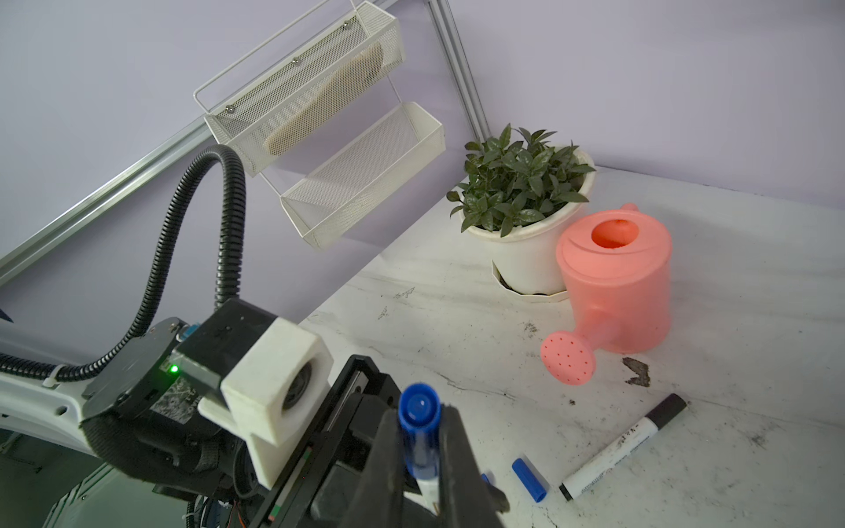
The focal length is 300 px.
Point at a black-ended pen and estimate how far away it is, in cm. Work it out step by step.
Position in the image: (624, 445)
Endpoints: (563, 495), (682, 399)
Size in the image = √((682 - 563)² + (495 - 399)²) = 153 px
Physical size ≈ 13.7 cm
Depth = focal length × physical size / size in the image = 300 × 13.7 / 153 = 26.9 cm
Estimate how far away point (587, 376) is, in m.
0.23
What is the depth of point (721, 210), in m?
0.38
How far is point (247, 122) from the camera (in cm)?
53.5
